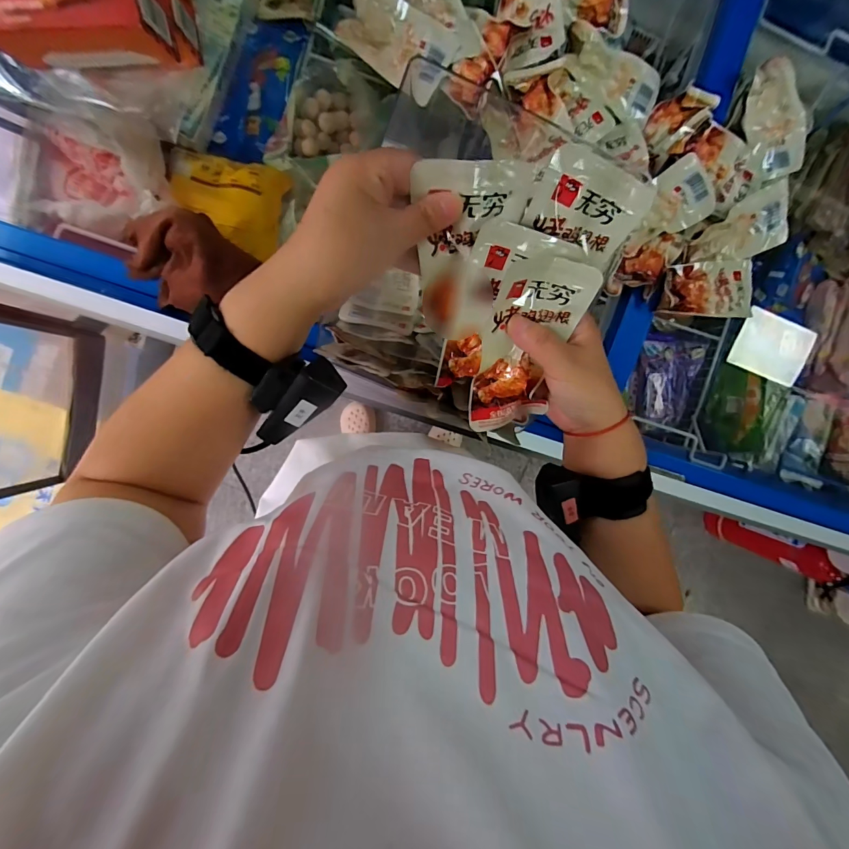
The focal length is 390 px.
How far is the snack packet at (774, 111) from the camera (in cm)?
48.5
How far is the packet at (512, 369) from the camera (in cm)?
31.6
